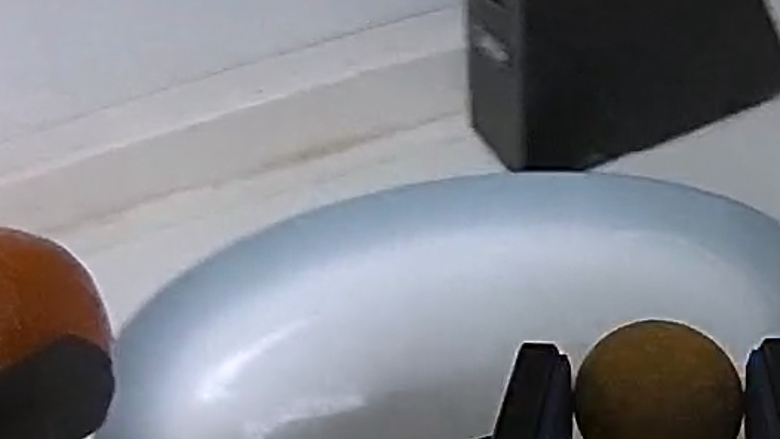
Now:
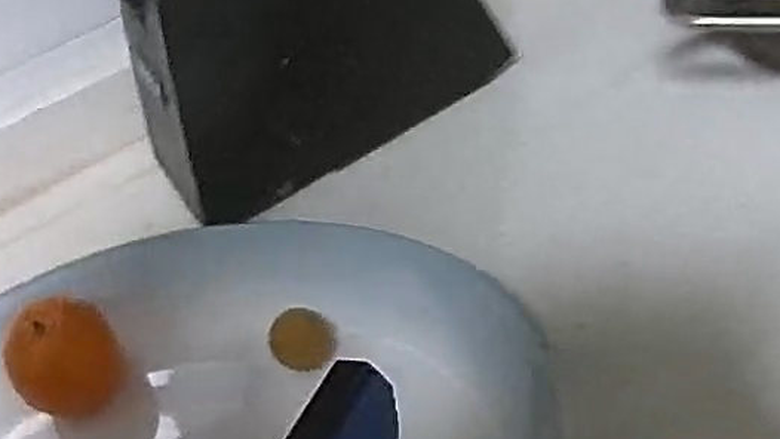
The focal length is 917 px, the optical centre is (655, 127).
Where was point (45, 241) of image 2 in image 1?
[358, 184]
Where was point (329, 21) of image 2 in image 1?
[655, 21]
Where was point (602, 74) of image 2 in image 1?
out of view
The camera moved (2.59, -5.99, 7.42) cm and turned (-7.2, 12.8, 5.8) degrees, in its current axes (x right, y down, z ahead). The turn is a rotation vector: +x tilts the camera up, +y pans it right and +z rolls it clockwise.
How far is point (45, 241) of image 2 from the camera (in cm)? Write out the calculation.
In image 1: (358, 184)
Lens distortion: too large to triangulate
Depth ≈ 36.9 cm
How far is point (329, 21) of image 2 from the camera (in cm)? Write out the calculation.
In image 1: (655, 21)
Lens distortion: too large to triangulate
Depth ≈ 35.9 cm
